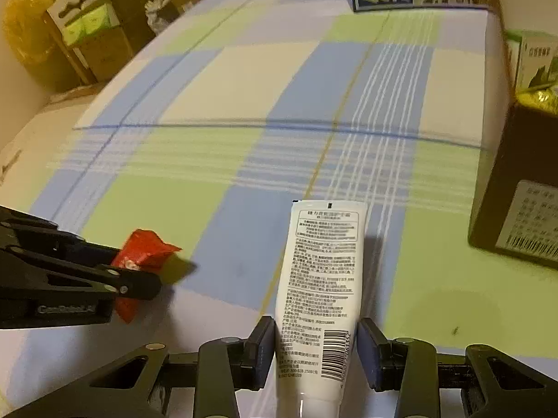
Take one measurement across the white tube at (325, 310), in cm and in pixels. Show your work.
Real span ≈ 3.7 cm
Edge pixels: (275, 307), (359, 313)
Span in the image = √((359 − 275)² + (313 − 307)²) = 84 px
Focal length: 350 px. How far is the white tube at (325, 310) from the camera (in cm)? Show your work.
Distance from the camera = focal length × real span ÷ span in the image = 350 × 3.7 ÷ 84 = 15.4 cm
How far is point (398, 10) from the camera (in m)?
0.42
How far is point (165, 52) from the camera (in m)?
0.47
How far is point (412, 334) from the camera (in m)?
0.19
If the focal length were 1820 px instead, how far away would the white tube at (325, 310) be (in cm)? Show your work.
Distance from the camera = focal length × real span ÷ span in the image = 1820 × 3.7 ÷ 84 = 80.2 cm
